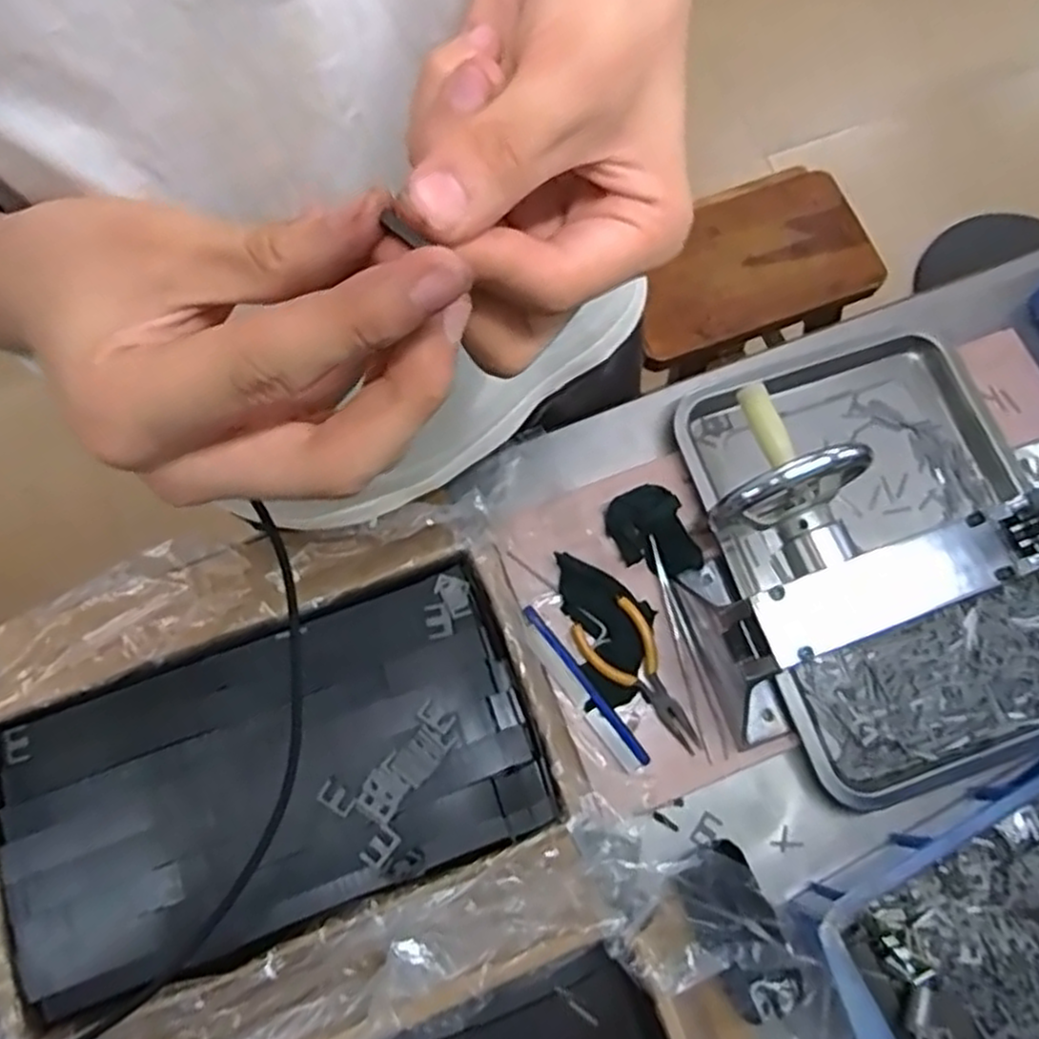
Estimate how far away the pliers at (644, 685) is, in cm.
57.8
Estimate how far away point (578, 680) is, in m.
0.571
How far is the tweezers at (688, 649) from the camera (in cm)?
59.3
